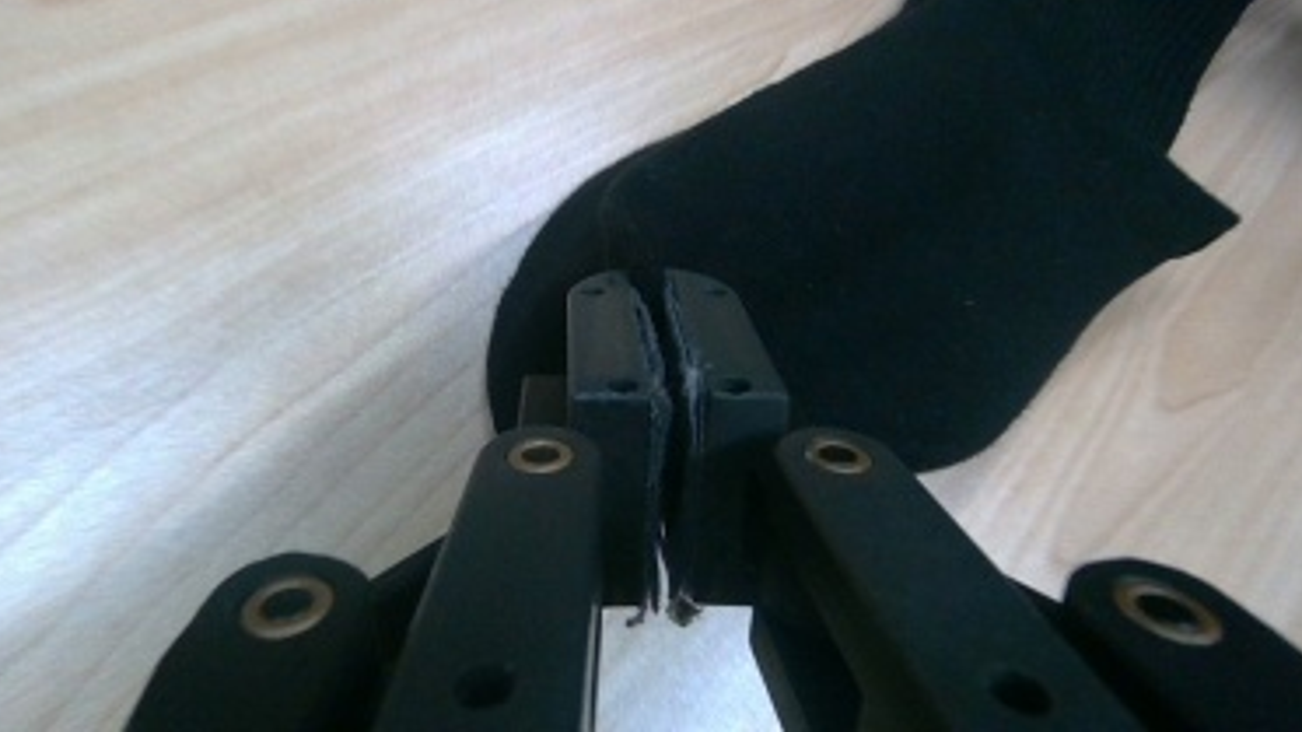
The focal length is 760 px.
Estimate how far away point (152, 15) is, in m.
0.16
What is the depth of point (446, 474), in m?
0.14
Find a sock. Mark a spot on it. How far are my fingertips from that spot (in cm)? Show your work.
Where the fingertips would meet: pixel (638, 362), depth ≈ 11.4 cm
Sock: pixel (936, 194), depth ≈ 18.5 cm
Forward = object depth - fingertip depth = 18.5 - 11.4 = 7.1 cm
Right of the fingertips ≈ 7.9 cm
Down from the fingertips ≈ -3.6 cm
Distance = √(forward² + right² + down²) = √(7.1² + 7.9² + (-3.6)²) = 11.2 cm
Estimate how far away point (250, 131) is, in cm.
15.8
